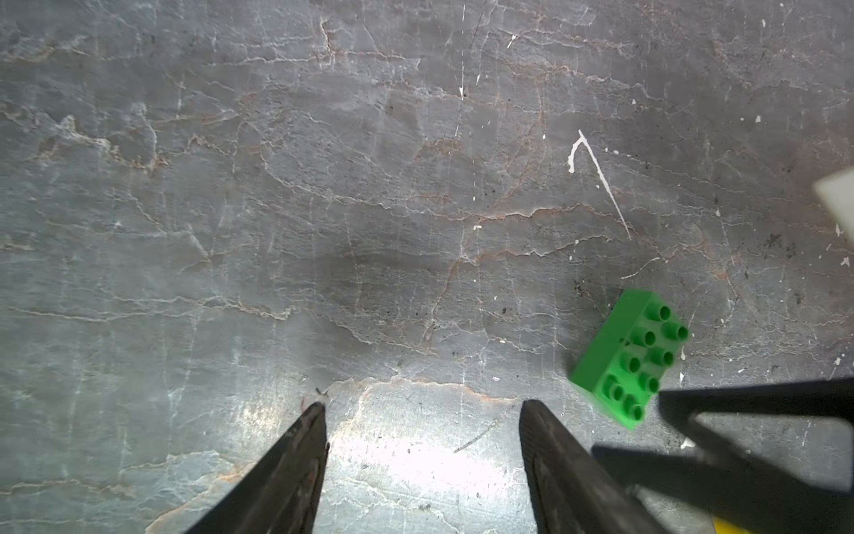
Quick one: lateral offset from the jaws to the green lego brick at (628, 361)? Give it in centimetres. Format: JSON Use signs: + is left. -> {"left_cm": -10.6}
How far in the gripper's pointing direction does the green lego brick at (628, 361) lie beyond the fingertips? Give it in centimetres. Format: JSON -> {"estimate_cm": 5.4}
